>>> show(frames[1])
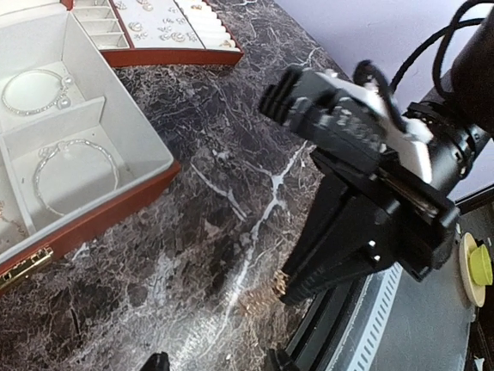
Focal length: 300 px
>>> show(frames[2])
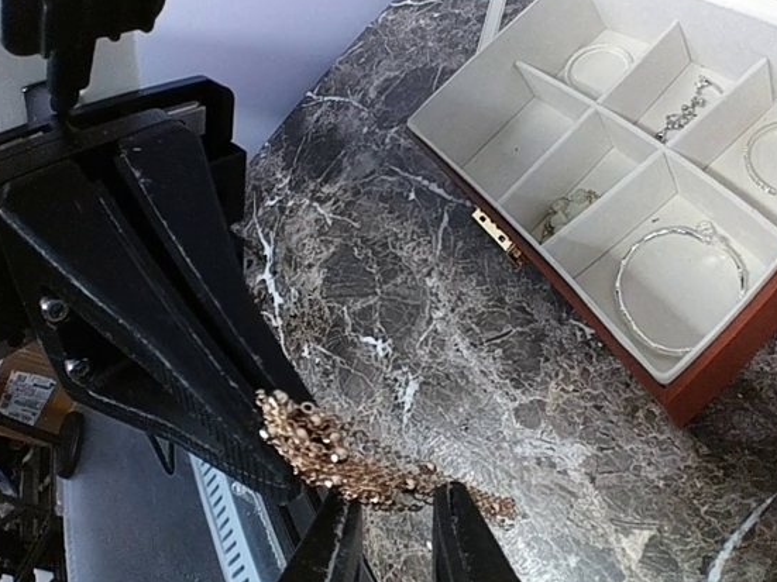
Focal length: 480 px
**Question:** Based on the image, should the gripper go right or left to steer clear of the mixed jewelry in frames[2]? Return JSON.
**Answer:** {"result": "left"}

